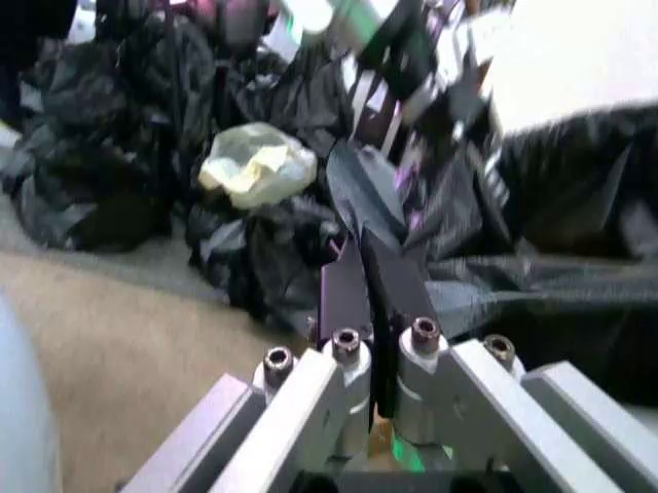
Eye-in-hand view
the garbage bag seen at [259, 164], width
A) 43.7 cm
B) 6.3 cm
C) 12.0 cm
D) 22.9 cm
Answer:
D
